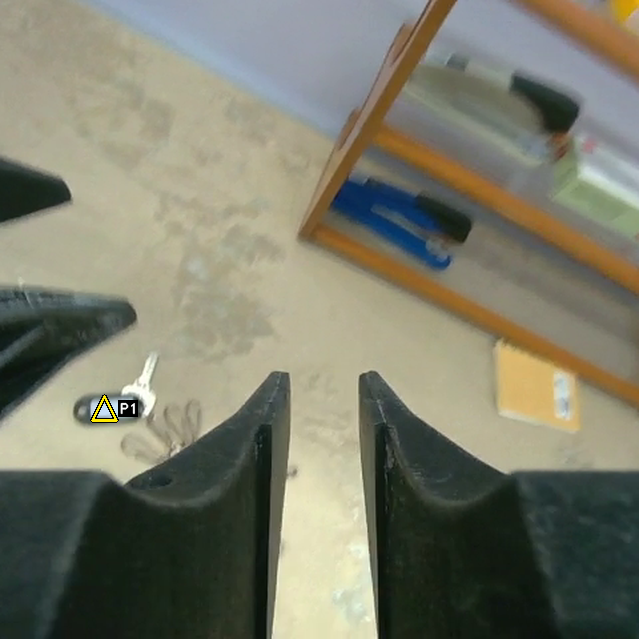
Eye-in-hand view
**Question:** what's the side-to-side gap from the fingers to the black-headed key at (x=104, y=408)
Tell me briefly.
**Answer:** Roughly 6.5 inches left for the black-headed key at (x=104, y=408).

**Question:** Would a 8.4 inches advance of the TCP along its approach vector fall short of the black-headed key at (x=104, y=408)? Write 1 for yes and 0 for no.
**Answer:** 0

